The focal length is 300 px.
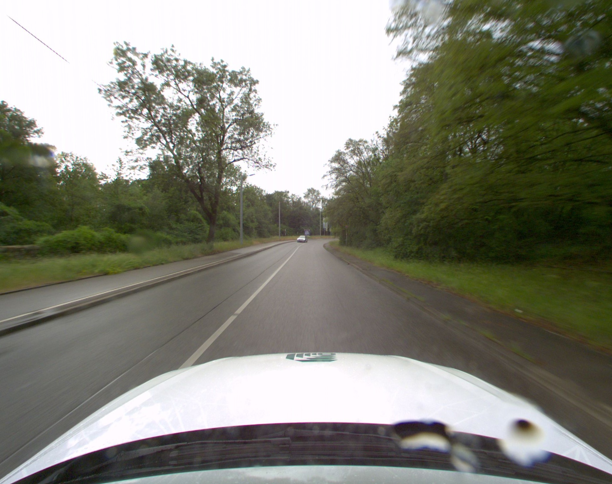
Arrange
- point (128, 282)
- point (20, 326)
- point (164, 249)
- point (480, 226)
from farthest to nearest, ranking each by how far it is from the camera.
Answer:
point (164, 249) > point (480, 226) > point (128, 282) > point (20, 326)

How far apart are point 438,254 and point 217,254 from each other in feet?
54.9

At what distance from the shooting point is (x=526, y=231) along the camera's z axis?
50.4 feet

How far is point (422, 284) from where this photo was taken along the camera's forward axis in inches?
369

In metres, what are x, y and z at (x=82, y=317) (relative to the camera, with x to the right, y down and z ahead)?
(-4.50, 1.50, 6.15)

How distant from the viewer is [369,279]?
11293mm

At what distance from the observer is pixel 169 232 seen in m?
32.9

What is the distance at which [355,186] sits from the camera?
34378 millimetres

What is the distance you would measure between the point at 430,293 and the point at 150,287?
8.31 m

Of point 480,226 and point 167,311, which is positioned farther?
point 480,226

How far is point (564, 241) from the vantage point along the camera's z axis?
579 inches

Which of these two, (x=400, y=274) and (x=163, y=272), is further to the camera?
(x=163, y=272)

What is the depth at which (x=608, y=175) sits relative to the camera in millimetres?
5774

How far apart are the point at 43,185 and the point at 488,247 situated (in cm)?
4563

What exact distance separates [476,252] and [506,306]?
13.4m

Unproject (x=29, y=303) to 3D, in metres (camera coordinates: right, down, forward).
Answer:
(-6.35, 1.39, 7.01)

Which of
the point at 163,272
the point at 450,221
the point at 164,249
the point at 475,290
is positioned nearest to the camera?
the point at 475,290

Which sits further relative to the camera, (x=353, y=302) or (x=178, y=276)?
(x=178, y=276)

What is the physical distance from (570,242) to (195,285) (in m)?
17.3

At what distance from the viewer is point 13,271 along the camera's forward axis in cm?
967

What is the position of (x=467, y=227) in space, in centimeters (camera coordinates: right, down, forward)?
(883, -78, 1665)

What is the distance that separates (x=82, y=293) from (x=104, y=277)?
343cm

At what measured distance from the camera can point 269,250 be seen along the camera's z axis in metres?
34.1
